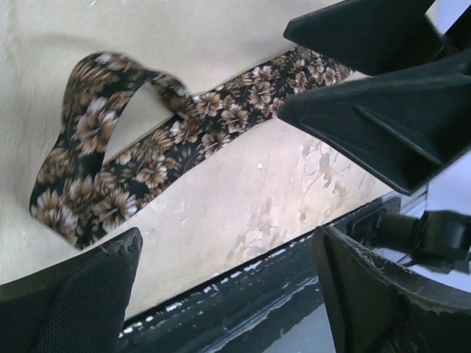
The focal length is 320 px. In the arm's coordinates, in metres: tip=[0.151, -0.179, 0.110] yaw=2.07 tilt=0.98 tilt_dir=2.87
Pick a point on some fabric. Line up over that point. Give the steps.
Fabric: at (87, 195)
Where the gripper would land: (136, 197)
Gap right in the picture ≈ -0.043 m
Gap up in the picture ≈ 0.015 m
Picture right, in the arm's axes = (cos(yaw), sin(yaw)) = (cos(2.07), sin(2.07)) = (-0.479, 0.878)
Picture up, in the arm's axes = (-sin(yaw), cos(yaw)) = (-0.878, -0.479)
Move = gap right × picture right + gap up × picture up = -0.043 × (-0.479, 0.878) + 0.015 × (-0.878, -0.479) = (0.007, -0.045) m
New position = tip + move = (0.151, -0.179) + (0.007, -0.045) = (0.158, -0.224) m
Length of the move = √(0.007² + (-0.045)²) = 0.046 m
Lined up before the move (within 0.02 m)? 0.046 ≥ 0.02, so no
